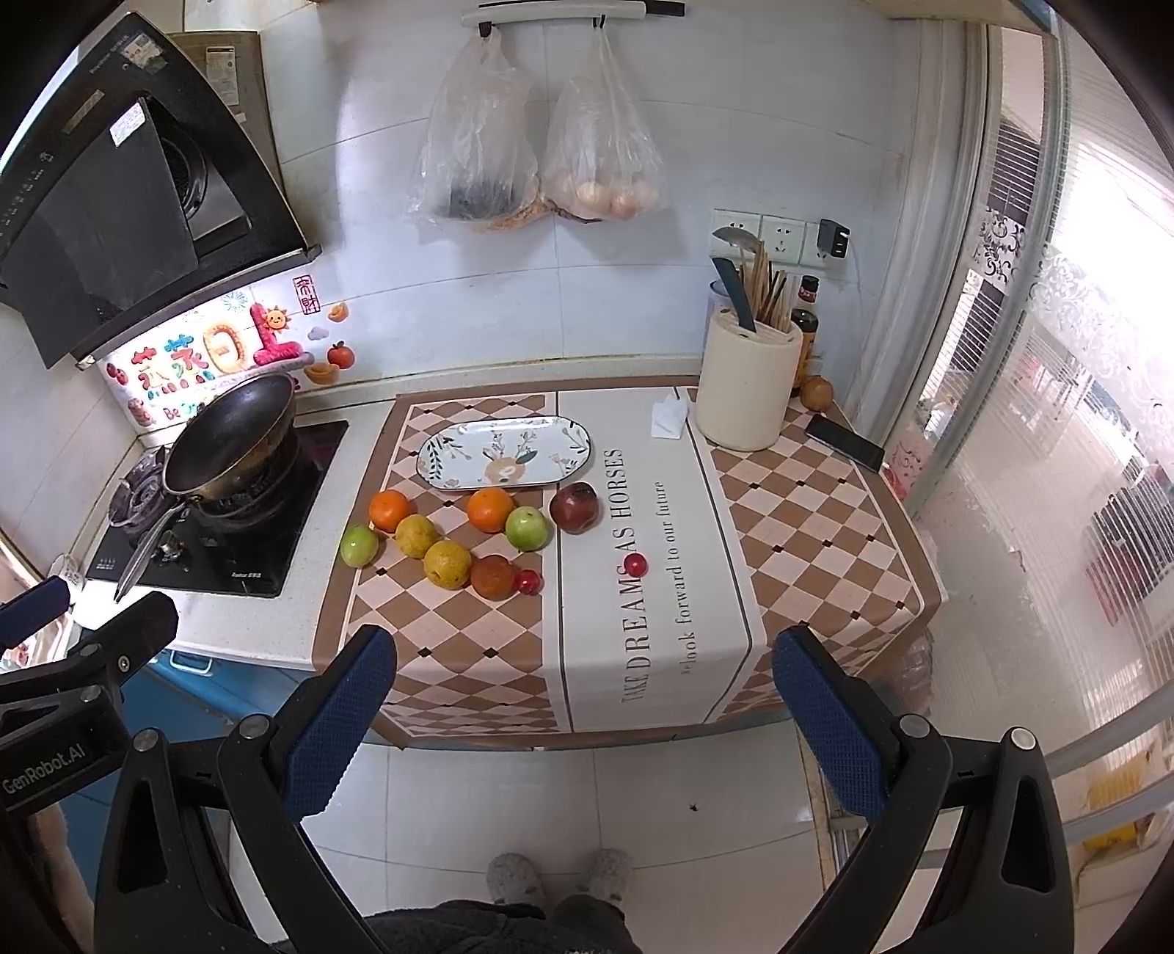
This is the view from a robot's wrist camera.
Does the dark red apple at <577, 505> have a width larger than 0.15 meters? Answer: no
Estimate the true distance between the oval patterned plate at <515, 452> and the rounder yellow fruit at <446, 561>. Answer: I get 0.252 meters.
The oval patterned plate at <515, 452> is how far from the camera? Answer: It's 0.727 meters away.
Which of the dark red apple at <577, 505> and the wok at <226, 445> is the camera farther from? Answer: I'd go with the wok.
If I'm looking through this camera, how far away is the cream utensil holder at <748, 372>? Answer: About 0.619 meters from the camera.
